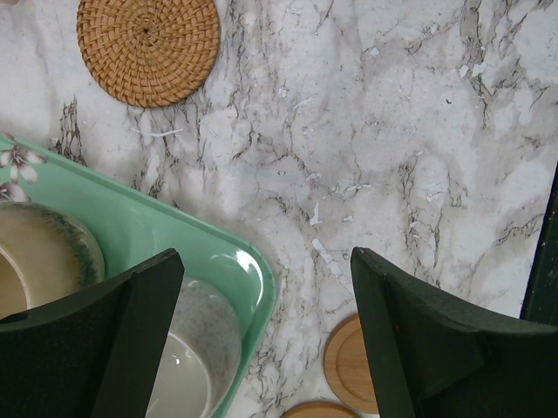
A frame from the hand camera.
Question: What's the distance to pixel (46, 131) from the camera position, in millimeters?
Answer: 268 millimeters

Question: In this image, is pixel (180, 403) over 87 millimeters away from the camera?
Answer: Yes

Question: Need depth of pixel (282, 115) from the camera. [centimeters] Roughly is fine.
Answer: 26 centimeters

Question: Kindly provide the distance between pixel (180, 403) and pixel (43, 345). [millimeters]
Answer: 167 millimeters

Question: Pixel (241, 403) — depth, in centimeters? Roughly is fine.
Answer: 29 centimeters

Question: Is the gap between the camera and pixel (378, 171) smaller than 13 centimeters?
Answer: No

